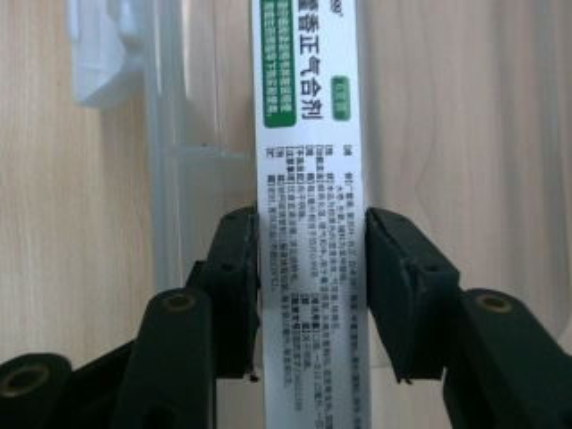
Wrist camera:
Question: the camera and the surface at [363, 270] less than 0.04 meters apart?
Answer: no

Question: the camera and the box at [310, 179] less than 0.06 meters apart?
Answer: no

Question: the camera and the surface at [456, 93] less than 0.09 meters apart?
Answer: no

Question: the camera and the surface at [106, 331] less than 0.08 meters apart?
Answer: no

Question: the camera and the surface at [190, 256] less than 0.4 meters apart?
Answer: yes

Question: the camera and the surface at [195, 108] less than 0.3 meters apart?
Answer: yes

